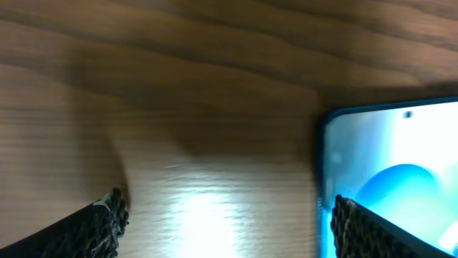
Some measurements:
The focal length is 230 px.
(1) Figure out the distance from the fingertips to the phone. In inches, please. Answer in JSON.
Solution: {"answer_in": 2.9}
